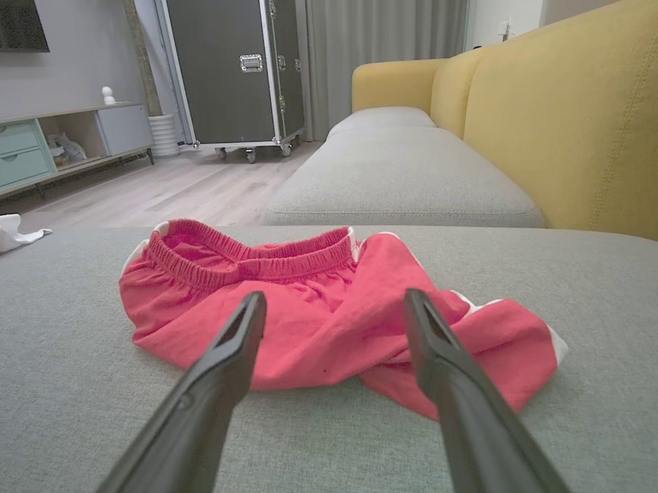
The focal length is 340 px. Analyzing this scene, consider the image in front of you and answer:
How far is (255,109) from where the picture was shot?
258.4cm

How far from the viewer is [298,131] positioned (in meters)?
3.21

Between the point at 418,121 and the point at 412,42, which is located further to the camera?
the point at 412,42

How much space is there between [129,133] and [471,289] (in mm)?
3030

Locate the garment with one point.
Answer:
[315, 322]

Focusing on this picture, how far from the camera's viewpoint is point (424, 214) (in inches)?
24.71

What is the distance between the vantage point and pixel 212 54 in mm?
2467

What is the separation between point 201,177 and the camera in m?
2.41

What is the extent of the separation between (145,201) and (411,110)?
1768mm

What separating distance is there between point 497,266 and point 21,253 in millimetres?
594

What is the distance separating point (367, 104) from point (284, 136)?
69.2 centimetres

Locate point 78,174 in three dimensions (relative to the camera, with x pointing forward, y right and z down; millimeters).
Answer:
(2764, -2040, -589)

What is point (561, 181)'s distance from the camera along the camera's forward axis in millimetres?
619

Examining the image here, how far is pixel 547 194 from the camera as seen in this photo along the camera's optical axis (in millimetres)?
660

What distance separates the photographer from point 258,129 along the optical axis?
264.3 centimetres

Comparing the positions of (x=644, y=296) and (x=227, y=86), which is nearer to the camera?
(x=644, y=296)

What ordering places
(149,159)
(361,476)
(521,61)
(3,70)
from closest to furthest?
(361,476), (521,61), (3,70), (149,159)

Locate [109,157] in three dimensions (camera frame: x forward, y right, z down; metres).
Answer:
(2.472, -1.587, -0.640)
